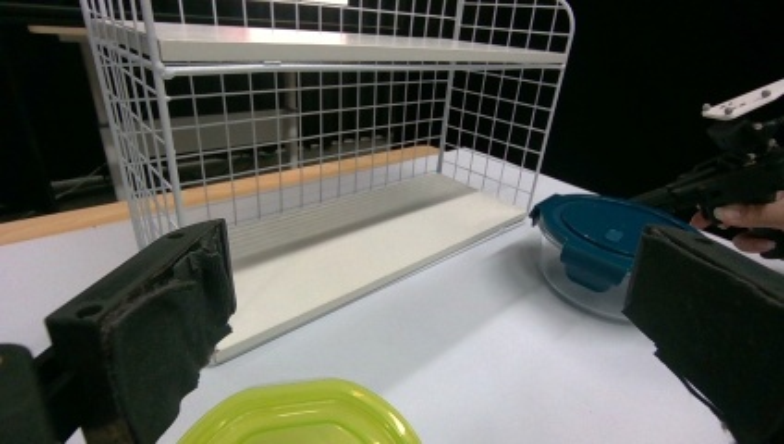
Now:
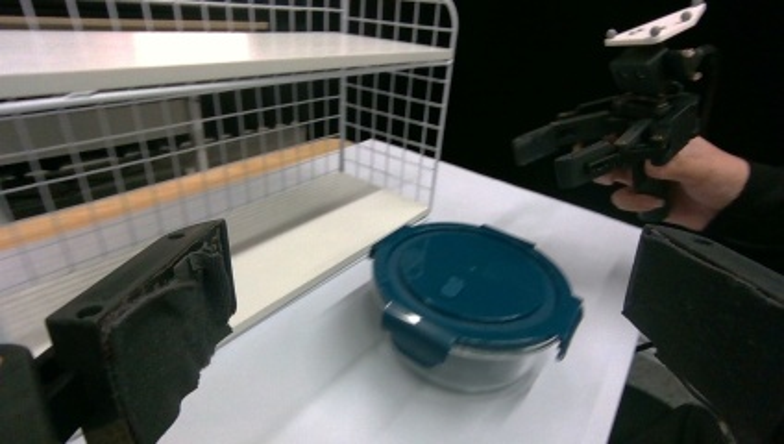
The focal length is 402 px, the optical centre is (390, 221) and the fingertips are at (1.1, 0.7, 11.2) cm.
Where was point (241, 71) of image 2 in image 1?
[362, 56]
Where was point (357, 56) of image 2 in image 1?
[468, 52]
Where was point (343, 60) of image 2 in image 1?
[453, 54]
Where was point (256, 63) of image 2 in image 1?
[373, 51]
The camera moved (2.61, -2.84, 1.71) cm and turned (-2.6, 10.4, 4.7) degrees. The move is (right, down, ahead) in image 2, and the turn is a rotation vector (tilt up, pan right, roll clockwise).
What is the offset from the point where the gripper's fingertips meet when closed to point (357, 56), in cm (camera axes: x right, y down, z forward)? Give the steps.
Match in image 1: (468, 52)
Lens distortion: small
With the camera's turn undone = (468, 52) rotated by (2.6, -10.4, -4.7) degrees = (380, 30)
Disparity in y = 30 - 56 = -26 px
Pixels from centre = 30 - 221 = -191 px
Depth = (focal length * move down - pixels from centre * move ahead) / disparity = (402 * (-2.84) - (-191) * 1.71) / (-26) = (-1141.68 - (-326.61)) / (-26) = -815.07 / (-26) = 31.3 cm
Right of the camera = (x - centre x) * depth / focal length = (357 - 390) * 31.3 / 402 = -2.6 cm
Down from the camera = (y - centre y) * depth / focal length = (56 - 221) * 31.3 / 402 = -12.8 cm
Offset = (right, down, depth) - fingertips = (-2.6, -12.8, 31.3) - (1.1, 0.7, 11.2) = (-3.7, -13.5, 20.1) cm
Between the fingers? no
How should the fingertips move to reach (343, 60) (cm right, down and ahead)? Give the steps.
Match in image 1: (453, 54)
Lens distortion: small
With the camera's turn undone = (453, 54) rotated by (2.6, -10.4, -4.7) degrees = (365, 32)
Disparity in y = 32 - 60 = -28 px
Pixels from centre = 32 - 221 = -189 px
Depth = (focal length * move down - pixels from centre * move ahead) / disparity = (402 * (-2.84) - (-189) * 1.71) / (-28) = (-1141.68 - (-323.19)) / (-28) = -818.49 / (-28) = 29.2 cm
Right of the camera = (x - centre x) * depth / focal length = (343 - 390) * 29.2 / 402 = -3.4 cm
Down from the camera = (y - centre y) * depth / focal length = (60 - 221) * 29.2 / 402 = -11.7 cm
Offset = (right, down, depth) - fingertips = (-3.4, -11.7, 29.2) - (1.1, 0.7, 11.2) = (-4.5, -12.4, 18.0) cm
Between the fingers? no
